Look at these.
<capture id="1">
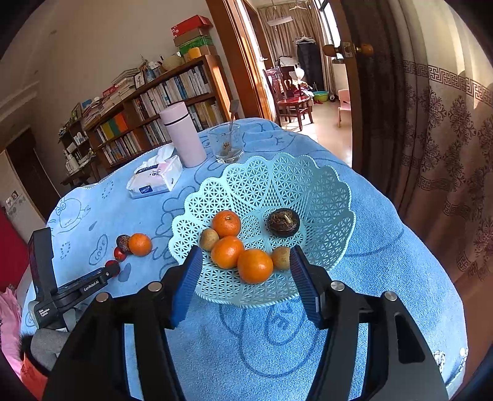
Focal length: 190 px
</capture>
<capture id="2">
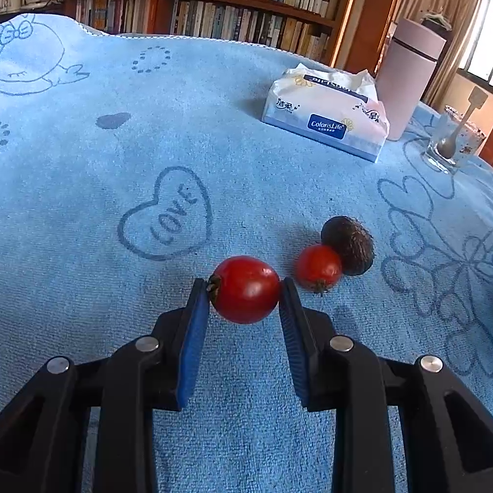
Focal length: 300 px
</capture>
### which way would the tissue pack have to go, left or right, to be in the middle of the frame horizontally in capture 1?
right

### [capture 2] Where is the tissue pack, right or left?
right

